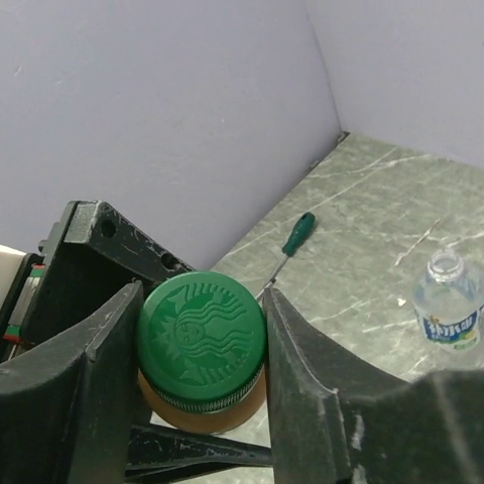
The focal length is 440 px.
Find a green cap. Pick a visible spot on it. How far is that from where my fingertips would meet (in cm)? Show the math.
Where the fingertips would meet: at (203, 295), depth ≈ 14.9 cm
Green cap: at (202, 323), depth ≈ 12.4 cm
Forward = object depth - fingertip depth = 12.4 - 14.9 = -2.5 cm
Right of the fingertips ≈ 0.0 cm
Down from the fingertips ≈ 0.5 cm
Straight-line distance = √(forward² + right² + down²) = √((-2.5)² + 0.0² + 0.5²) = 2.5 cm
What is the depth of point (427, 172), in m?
0.743
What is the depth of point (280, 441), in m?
0.105
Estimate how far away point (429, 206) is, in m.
0.699
